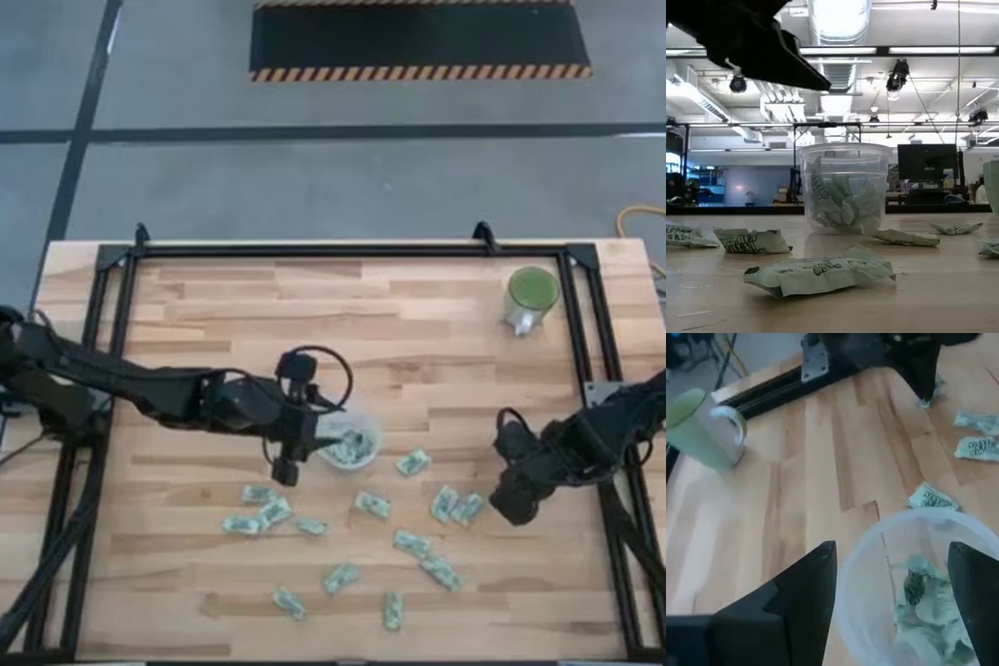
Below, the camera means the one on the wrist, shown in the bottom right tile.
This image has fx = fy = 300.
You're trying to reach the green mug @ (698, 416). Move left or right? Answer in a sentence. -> To grasp the green mug @ (698, 416), the jaws have to slide left.
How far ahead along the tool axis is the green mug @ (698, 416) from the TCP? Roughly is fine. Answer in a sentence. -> The green mug @ (698, 416) lies ahead of the gripper tips, along the gripper axis, by 12 in.
